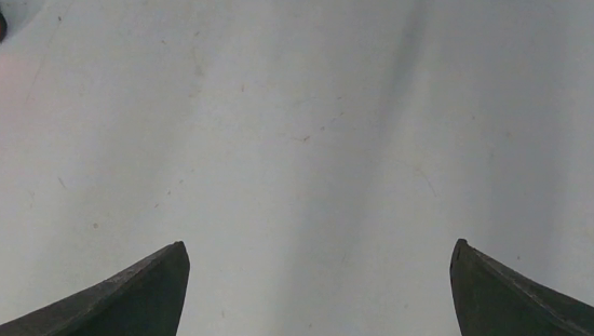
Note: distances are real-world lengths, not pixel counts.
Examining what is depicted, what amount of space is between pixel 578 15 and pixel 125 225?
549 millimetres

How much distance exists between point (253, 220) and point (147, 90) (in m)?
0.182

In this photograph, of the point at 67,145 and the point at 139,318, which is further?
the point at 67,145

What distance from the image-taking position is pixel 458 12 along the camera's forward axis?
1.767 feet

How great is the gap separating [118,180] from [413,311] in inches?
11.74

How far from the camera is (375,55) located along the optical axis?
0.512 m

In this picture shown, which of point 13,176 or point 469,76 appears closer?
point 13,176

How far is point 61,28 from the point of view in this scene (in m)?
0.530

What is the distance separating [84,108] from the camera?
0.486 metres

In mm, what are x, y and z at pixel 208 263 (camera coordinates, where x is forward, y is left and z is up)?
(415, 78, -85)

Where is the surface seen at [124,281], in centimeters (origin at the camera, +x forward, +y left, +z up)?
(10.8, 4.0, -2.6)

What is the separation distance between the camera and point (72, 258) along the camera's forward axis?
16.47 inches

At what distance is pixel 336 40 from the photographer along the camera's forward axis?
52.1 centimetres

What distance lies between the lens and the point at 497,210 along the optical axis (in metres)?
0.433

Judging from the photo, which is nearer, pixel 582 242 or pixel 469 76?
pixel 582 242

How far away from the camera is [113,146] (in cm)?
46.7

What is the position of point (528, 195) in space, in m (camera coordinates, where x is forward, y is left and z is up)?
(0.440, -0.226, -0.026)

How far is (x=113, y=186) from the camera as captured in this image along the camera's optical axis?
448 millimetres

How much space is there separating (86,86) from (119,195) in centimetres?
13.1

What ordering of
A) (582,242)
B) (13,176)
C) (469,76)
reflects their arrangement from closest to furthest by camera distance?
(582,242), (13,176), (469,76)

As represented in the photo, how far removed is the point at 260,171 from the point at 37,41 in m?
0.289

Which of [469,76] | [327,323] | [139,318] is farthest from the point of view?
[469,76]

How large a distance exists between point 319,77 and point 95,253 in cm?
27.8
